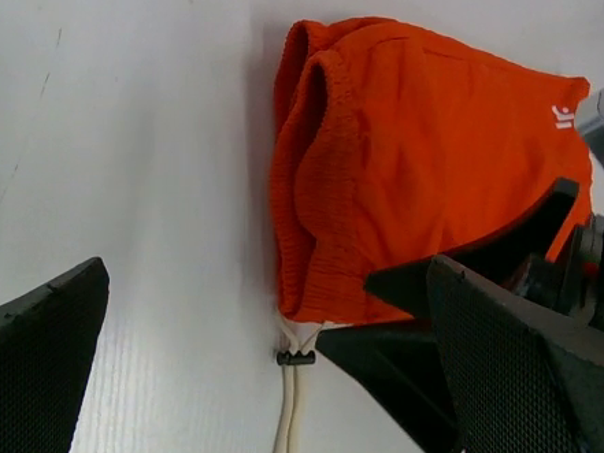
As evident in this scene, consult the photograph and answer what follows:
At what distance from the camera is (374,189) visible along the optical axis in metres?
0.350

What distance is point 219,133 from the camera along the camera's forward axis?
0.315m

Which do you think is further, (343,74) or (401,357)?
(343,74)

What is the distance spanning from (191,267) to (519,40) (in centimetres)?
50.0

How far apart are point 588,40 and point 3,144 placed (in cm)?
79.9

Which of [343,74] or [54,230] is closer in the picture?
[54,230]

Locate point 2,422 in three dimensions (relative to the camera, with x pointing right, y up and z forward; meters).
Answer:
(-0.051, -0.033, 0.089)

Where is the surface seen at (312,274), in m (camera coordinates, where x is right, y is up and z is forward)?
(0.006, -0.026, 0.311)

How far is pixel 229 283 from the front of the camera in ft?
1.021

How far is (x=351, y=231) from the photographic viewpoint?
1.069 ft

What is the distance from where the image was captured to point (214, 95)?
0.314 metres

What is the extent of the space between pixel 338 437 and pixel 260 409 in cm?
7.1

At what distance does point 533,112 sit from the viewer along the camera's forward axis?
22.98 inches

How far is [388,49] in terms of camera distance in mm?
369

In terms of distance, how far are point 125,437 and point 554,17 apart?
0.700 metres

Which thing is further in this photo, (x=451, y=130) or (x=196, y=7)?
(x=451, y=130)

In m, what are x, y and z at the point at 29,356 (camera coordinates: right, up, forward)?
(-0.051, -0.024, 0.099)

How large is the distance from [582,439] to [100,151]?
0.798 feet

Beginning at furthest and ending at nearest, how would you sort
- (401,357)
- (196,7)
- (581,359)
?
(196,7)
(401,357)
(581,359)

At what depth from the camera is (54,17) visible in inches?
9.92

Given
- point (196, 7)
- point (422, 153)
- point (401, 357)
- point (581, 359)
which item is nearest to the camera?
point (581, 359)

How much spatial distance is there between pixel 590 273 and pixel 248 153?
0.642 ft

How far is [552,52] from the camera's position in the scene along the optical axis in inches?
26.45
